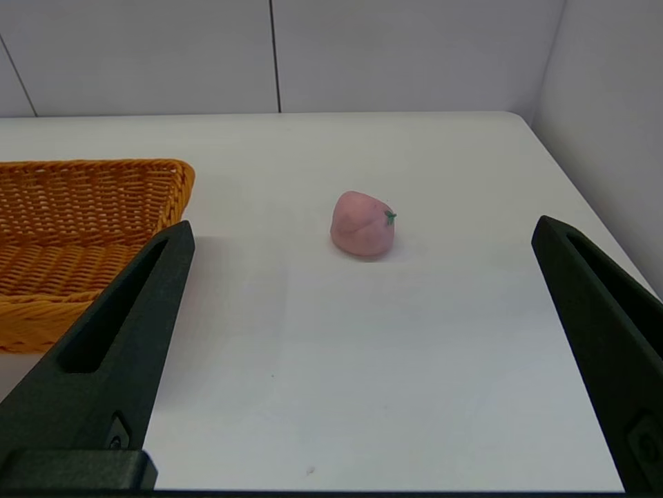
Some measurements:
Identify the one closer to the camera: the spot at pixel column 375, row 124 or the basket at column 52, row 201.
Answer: the basket at column 52, row 201
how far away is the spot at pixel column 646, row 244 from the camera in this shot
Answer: 416 mm
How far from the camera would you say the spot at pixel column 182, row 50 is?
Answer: 598 mm
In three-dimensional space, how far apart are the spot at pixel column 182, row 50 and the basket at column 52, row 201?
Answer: 307 mm
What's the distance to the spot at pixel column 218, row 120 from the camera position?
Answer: 646 mm
